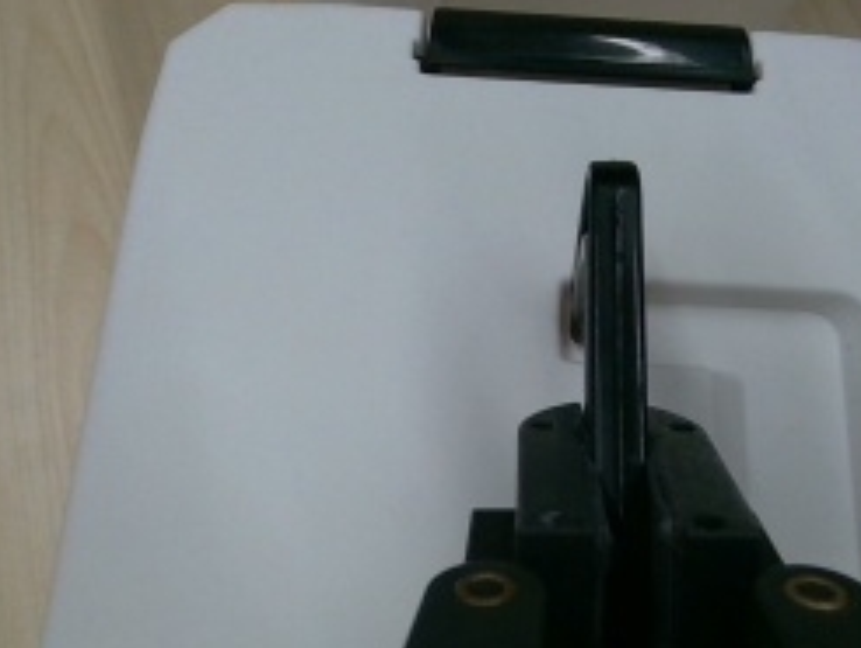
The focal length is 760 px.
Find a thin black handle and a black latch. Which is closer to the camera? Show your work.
Thin black handle: pixel (614, 253), depth ≈ 9.8 cm
Black latch: pixel (586, 47), depth ≈ 14.3 cm
Depths: 9.8 < 14.3
Closer: thin black handle
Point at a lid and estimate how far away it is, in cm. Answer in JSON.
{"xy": [313, 425], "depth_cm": 11.2}
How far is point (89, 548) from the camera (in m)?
0.100
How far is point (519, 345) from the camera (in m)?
0.123
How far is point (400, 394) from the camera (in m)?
0.117
